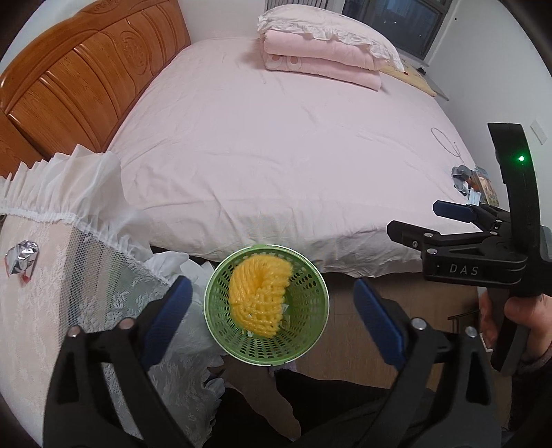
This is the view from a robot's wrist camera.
What's the straight distance from the point at column 367, row 210 over to the point at column 433, row 155 (m)?

0.590

The point at column 139, row 166 and the point at column 144, row 210: distance (m)?

0.164

How far back from the lens is the point at column 433, row 155 (m)?

0.747

the depth at the point at column 367, row 210 (m)?

0.558

The point at column 318, row 134 from the point at column 130, row 287, distance (m)?

0.684

What's the z-distance of the point at column 318, row 134 from the camera (m)?

0.670

How much further from the camera does the point at column 350, row 316 appear to be than the point at column 130, row 287 (m)?

0.700

